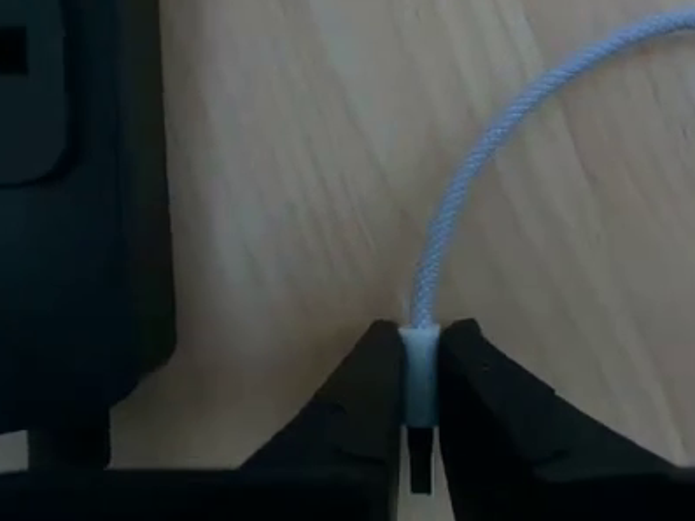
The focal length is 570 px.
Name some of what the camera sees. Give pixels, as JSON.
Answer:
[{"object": "thin white USB cable", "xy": [566, 65]}]

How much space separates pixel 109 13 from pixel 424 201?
58 mm

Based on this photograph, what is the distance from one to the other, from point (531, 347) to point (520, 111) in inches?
1.67

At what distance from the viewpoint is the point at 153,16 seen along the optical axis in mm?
97

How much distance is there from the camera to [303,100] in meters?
0.10

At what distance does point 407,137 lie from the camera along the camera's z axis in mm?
101

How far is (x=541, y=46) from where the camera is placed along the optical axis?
0.10 metres

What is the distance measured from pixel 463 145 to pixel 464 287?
25 millimetres

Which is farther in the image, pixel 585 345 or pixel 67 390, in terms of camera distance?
pixel 585 345

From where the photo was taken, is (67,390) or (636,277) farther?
(636,277)

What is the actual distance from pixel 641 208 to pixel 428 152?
4.0cm

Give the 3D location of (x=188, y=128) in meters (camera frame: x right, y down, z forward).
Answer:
(-0.029, -0.024, 0.103)

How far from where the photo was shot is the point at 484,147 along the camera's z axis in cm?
10.0

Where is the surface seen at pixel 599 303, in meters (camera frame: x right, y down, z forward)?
(0.045, 0.008, 0.101)

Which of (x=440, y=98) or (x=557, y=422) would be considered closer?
(x=557, y=422)

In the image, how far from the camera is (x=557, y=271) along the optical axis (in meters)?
0.10

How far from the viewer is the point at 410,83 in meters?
0.10

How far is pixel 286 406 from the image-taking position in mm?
104
